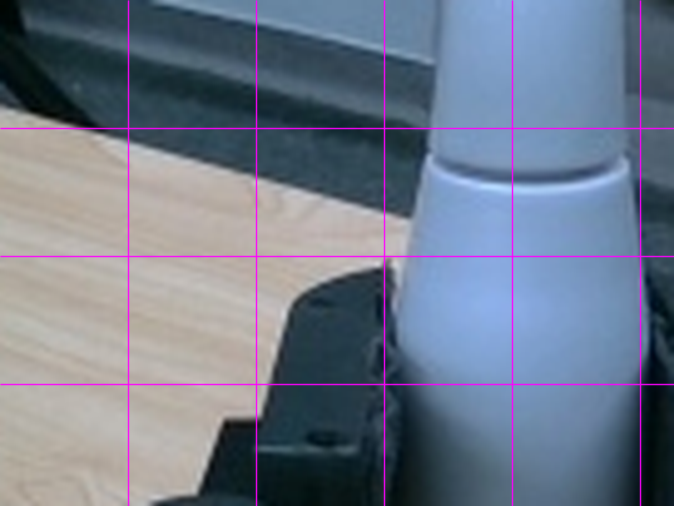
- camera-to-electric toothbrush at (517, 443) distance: 8.6 cm
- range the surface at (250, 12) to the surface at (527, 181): 155.3 cm
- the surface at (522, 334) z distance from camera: 8.4 cm
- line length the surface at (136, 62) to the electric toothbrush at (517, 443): 165.5 cm
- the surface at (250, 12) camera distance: 159.1 cm
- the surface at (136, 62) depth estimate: 168.2 cm
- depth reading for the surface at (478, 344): 8.5 cm
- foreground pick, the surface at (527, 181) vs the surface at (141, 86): the surface at (527, 181)
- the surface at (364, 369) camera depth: 8.5 cm
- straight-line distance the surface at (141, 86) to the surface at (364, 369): 160.3 cm
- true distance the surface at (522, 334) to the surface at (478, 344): 0.4 cm
